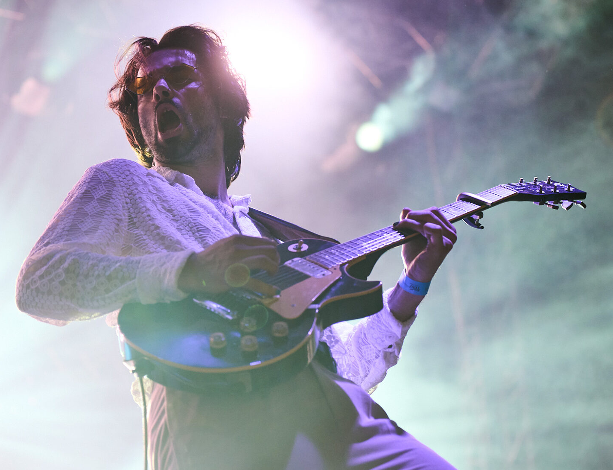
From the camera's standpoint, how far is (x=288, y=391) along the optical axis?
1442 millimetres

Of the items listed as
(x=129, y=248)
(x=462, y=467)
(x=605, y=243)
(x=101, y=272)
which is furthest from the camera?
(x=462, y=467)

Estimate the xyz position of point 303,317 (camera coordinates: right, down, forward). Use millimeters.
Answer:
(-7, 242, 1437)

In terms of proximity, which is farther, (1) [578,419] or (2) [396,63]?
(2) [396,63]

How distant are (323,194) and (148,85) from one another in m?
3.53

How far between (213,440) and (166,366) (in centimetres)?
27

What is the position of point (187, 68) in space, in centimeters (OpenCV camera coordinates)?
(-61, -85, 255)

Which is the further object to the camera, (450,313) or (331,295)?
(450,313)

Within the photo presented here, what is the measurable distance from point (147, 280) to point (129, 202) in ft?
1.80

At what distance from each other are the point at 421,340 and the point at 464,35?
10.8 ft

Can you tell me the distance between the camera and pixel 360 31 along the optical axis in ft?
17.8

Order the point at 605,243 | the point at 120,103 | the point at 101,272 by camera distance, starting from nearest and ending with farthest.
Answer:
the point at 101,272 → the point at 120,103 → the point at 605,243

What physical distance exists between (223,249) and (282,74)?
15.3 feet

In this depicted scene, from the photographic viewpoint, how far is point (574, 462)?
4246 millimetres

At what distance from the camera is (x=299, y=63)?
5.53m

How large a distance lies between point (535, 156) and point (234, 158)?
322cm

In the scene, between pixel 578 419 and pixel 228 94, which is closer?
pixel 228 94

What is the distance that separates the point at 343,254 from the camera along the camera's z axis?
6.11ft

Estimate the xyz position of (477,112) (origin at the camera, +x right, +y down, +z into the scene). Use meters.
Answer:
(1.78, -1.28, 5.09)

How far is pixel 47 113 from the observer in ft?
18.1

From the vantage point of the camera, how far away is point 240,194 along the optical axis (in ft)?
20.5

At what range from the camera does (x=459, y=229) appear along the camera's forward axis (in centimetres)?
507

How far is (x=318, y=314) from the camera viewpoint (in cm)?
148
